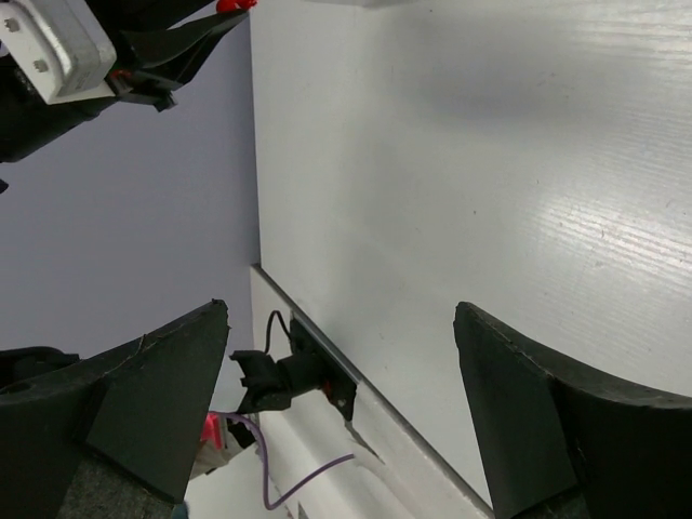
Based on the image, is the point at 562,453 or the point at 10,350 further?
the point at 10,350

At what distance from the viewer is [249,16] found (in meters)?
0.69

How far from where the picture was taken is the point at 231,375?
0.59 m

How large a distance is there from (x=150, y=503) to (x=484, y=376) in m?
0.09

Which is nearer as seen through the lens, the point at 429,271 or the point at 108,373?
the point at 108,373

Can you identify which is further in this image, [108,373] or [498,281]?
[498,281]

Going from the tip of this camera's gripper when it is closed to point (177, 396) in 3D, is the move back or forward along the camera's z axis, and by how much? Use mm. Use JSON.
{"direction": "back", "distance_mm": 40}

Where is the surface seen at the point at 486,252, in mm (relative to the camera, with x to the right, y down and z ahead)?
(110, -4, 356)

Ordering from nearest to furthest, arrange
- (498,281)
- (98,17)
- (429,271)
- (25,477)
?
(25,477) < (98,17) < (498,281) < (429,271)

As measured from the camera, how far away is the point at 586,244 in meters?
0.28

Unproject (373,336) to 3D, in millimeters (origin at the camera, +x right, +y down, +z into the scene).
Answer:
(24, 101, 539)

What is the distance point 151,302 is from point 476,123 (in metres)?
0.69

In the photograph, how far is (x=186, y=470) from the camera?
0.378 ft

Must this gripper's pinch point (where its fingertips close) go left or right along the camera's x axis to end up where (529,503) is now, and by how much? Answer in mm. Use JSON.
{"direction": "right", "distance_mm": 41}

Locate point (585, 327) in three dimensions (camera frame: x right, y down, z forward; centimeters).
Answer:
(16.0, 4.8, 29.2)

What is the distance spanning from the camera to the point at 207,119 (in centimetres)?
72.4

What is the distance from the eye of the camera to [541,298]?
319mm

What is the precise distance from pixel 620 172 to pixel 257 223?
0.70 meters

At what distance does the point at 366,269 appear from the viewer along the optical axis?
521 millimetres

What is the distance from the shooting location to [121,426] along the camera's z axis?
0.08 meters

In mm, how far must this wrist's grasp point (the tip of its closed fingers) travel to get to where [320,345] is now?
523

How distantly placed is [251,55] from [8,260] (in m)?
0.51

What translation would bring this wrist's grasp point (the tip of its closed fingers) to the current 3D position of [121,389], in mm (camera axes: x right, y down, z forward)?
(-41, 8, -65)

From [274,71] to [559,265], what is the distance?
0.50 metres

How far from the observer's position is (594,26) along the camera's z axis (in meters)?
0.25

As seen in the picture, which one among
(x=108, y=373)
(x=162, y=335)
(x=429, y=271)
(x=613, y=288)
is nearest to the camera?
(x=108, y=373)

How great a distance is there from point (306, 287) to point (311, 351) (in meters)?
0.10
